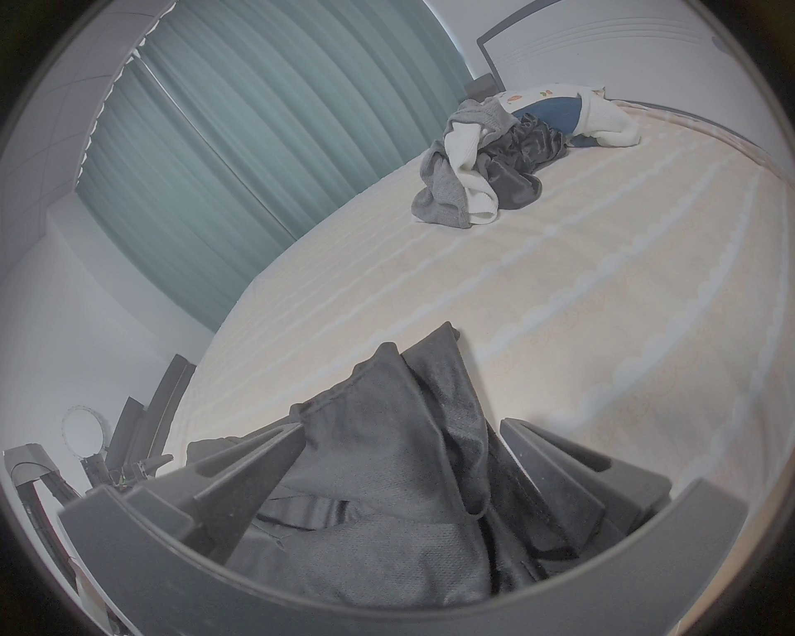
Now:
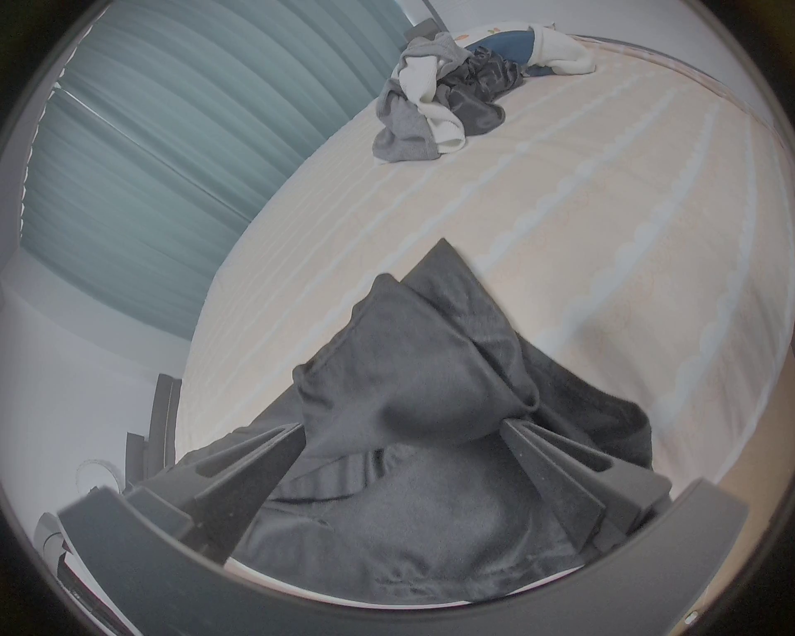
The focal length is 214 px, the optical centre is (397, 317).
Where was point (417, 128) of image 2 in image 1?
[453, 196]
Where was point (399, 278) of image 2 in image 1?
[400, 350]
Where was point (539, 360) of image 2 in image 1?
[506, 463]
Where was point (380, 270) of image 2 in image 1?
[389, 334]
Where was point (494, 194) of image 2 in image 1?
[510, 280]
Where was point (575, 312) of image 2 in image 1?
[556, 424]
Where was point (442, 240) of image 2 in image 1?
[447, 323]
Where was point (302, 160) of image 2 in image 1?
[353, 194]
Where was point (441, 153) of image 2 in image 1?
[472, 223]
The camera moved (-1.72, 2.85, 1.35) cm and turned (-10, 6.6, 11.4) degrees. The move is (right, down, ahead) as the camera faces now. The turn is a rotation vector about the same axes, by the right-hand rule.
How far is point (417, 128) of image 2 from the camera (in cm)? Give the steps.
In image 1: (453, 196)
Lens distortion: too large to triangulate
Depth ≈ 23.1 cm
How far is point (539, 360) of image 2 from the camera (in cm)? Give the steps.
In image 1: (506, 463)
Lens distortion: too large to triangulate
Depth ≈ 10.9 cm
